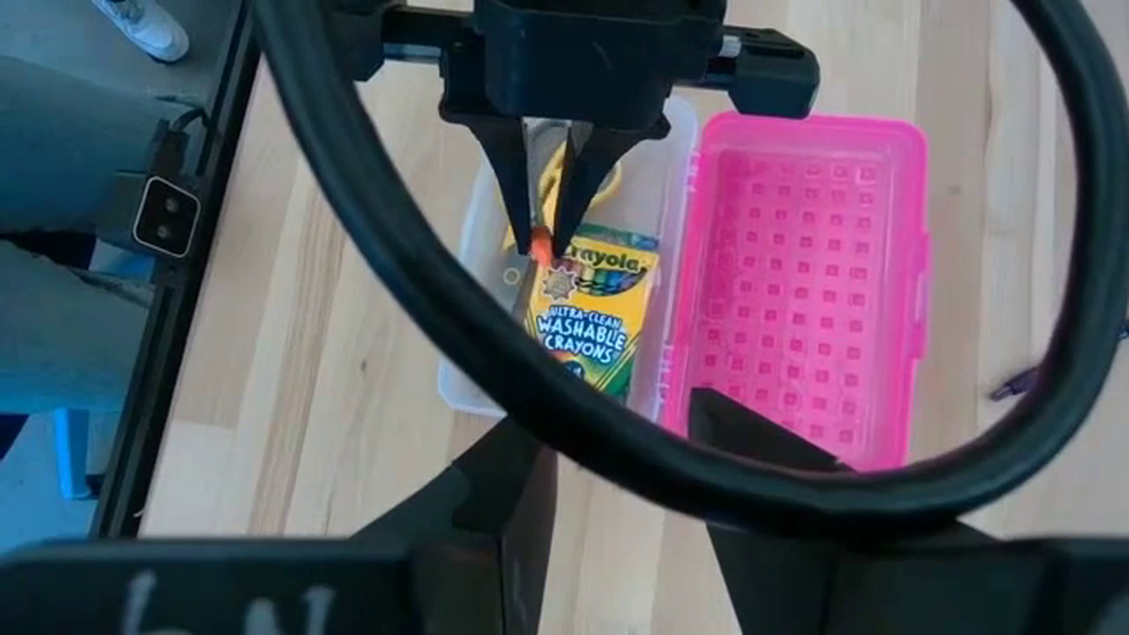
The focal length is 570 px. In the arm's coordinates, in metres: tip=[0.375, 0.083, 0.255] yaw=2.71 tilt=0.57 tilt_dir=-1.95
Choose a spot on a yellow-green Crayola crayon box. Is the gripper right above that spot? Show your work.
Yellow-green Crayola crayon box: at (590, 293)
Where the gripper would land: (596, 431)
Gap right in the image ≈ -0.003 m
Gap up in the image ≈ 0.081 m
Image right, in the arm's axes = (cos(yaw), sin(yaw)) = (cos(2.71), sin(2.71)) = (-0.908, 0.418)
Image up, in the arm's axes = (-sin(yaw), cos(yaw)) = (-0.418, -0.908)
Move = gap right · image right + gap up · image up = -0.003 · (-0.908, 0.418) + 0.081 · (-0.418, -0.908) = (-0.031, -0.075) m
Target = tip + move = (0.375, 0.083) + (-0.031, -0.075) = (0.344, 0.008) m
Length of the move = √((-0.031)² + (-0.075)²) = 0.081 m
Lined up (within 0.02 m)? 0.081 ≥ 0.02, so no
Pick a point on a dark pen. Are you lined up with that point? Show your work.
Dark pen: at (1001, 394)
Where the gripper would land: (596, 431)
Gap right in the image ≈ 0.260 m
Gap up in the image ≈ 0.022 m
Image right, in the arm's axes = (cos(yaw), sin(yaw)) = (cos(2.71), sin(2.71)) = (-0.908, 0.418)
Image up, in the arm's axes = (-sin(yaw), cos(yaw)) = (-0.418, -0.908)
Move = gap right · image right + gap up · image up = 0.260 · (-0.908, 0.418) + 0.022 · (-0.418, -0.908) = (-0.245, 0.089) m
Target = tip + move = (0.375, 0.083) + (-0.245, 0.089) = (0.130, 0.172) m
Length of the move = √((-0.245)² + 0.089²) = 0.261 m
Lined up (within 0.02 m)? 0.261 ≥ 0.02, so no
